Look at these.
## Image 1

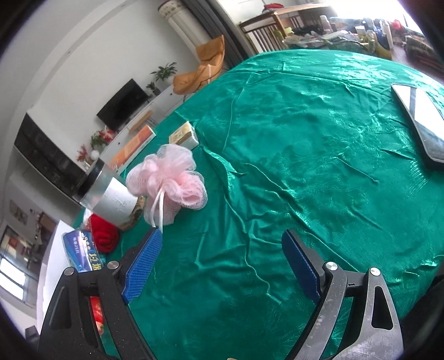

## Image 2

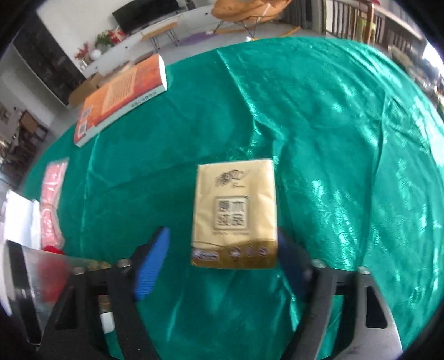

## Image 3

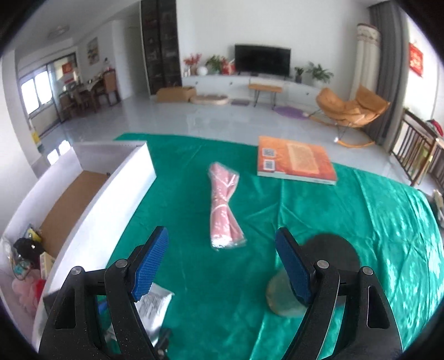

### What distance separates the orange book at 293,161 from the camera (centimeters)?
39.2 cm

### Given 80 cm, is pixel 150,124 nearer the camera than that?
no

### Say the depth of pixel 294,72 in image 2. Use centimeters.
18.3 cm

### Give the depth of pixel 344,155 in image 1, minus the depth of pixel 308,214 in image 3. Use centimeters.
-16.8 cm

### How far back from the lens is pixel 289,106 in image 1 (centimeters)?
22.5 cm

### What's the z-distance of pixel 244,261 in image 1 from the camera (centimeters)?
13.2 cm

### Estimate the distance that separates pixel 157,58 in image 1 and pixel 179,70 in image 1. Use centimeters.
46.2 cm

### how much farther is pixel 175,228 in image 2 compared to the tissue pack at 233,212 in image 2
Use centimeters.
4.2 cm

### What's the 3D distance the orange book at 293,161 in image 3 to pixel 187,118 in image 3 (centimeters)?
193.1 cm

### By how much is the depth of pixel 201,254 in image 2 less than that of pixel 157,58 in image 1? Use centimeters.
201.4 cm

